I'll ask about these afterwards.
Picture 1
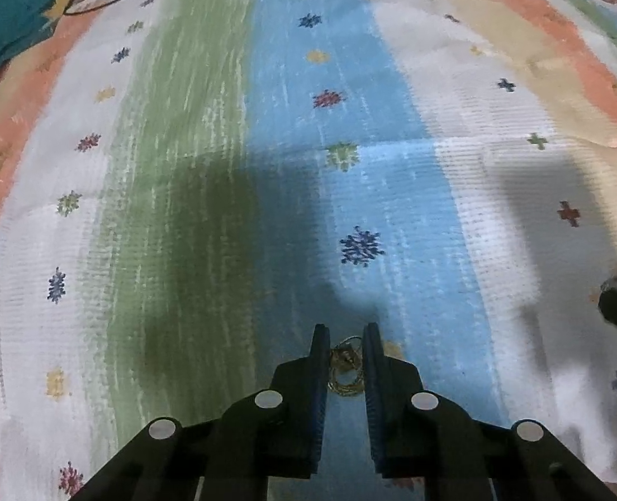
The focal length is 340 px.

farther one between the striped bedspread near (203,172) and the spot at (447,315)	striped bedspread near (203,172)
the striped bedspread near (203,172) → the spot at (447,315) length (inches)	6
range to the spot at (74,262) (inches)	7
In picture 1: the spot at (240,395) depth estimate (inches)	6
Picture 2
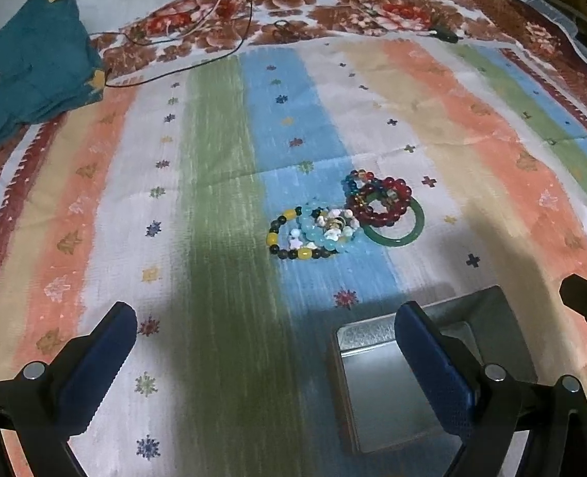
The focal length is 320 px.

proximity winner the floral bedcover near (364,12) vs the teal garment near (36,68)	teal garment
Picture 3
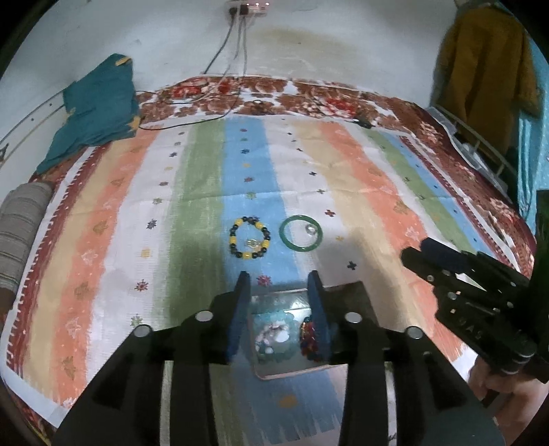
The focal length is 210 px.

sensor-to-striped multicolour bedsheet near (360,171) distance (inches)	20
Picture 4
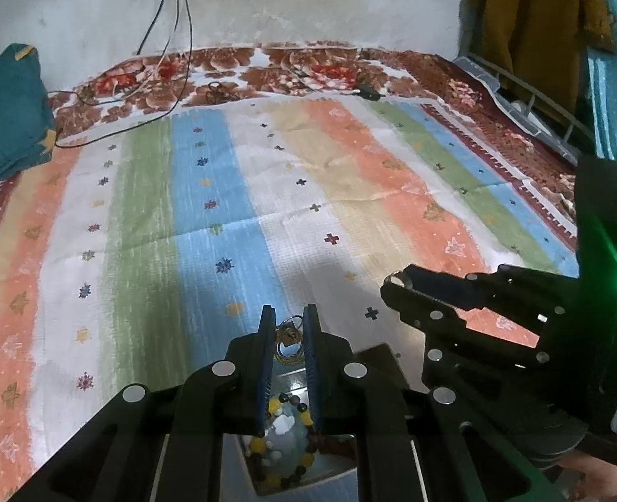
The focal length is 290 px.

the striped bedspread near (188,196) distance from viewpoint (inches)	16
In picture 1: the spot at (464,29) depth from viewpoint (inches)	10
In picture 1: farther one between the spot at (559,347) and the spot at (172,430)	spot at (559,347)
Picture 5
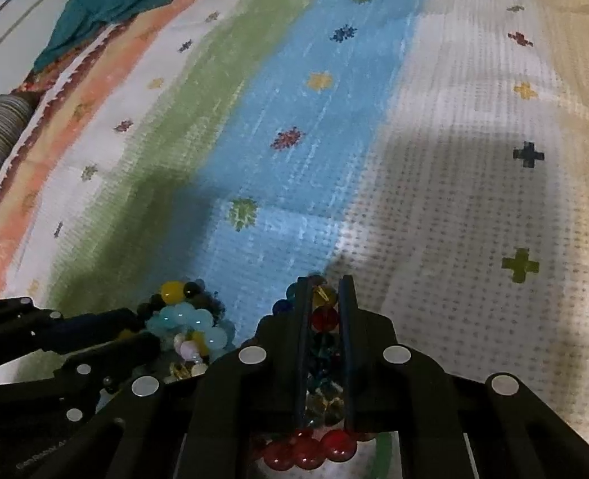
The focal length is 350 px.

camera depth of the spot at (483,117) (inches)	6
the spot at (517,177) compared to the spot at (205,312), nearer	spot at (517,177)
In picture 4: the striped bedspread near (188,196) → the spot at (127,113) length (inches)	16
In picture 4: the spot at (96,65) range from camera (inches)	24
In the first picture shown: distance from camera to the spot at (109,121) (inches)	9
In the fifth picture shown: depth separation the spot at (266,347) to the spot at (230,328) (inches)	3
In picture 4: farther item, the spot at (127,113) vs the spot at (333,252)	spot at (127,113)
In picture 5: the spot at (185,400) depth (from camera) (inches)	3
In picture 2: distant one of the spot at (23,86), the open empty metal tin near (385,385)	spot at (23,86)
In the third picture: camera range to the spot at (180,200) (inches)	15
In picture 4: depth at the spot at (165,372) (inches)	10
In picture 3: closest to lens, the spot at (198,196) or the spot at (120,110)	spot at (198,196)
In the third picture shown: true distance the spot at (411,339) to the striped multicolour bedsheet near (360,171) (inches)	20
